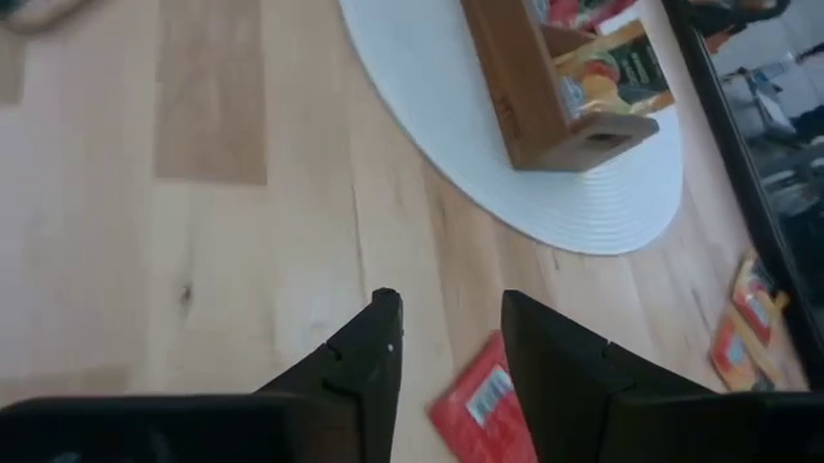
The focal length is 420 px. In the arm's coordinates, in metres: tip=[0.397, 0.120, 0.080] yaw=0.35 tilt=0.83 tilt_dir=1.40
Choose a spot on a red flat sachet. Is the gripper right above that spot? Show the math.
Red flat sachet: pixel (487, 401)
Spot straight below the gripper: (335, 335)
Error right in the picture ≈ 0.082 m
Error up in the picture ≈ -0.030 m
Picture right, in the arm's axes = (cos(yaw), sin(yaw)) = (cos(0.35), sin(0.35)) = (0.939, 0.343)
Picture up, in the arm's axes = (-sin(yaw), cos(yaw)) = (-0.343, 0.939)
Move = error right · picture right + error up · picture up = 0.082 · (0.939, 0.343) + (-0.030) · (-0.343, 0.939) = (0.087, 0.000) m
New position = tip + move = (0.397, 0.120) + (0.087, 0.000) = (0.484, 0.120) m
Length of the move = √(0.087² + 0.000²) = 0.087 m
Lined up (within 0.02 m)? 0.087 ≥ 0.02, so no
